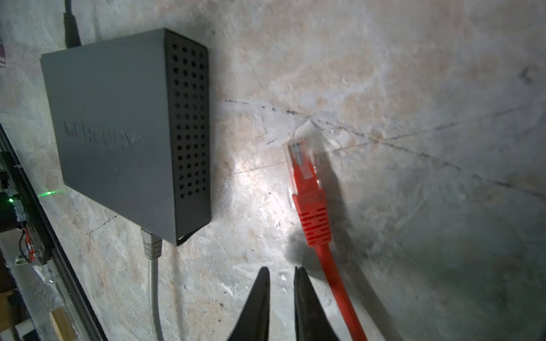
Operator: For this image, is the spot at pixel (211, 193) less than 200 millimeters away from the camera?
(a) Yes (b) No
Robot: a
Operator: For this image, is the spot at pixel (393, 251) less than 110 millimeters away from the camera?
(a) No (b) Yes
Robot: b
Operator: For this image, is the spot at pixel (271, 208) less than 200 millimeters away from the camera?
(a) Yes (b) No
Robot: a
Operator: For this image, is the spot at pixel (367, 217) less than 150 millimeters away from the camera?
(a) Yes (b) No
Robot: a
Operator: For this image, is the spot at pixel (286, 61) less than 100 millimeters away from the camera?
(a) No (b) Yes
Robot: b
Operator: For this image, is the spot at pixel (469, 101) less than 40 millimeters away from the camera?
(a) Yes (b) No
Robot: b
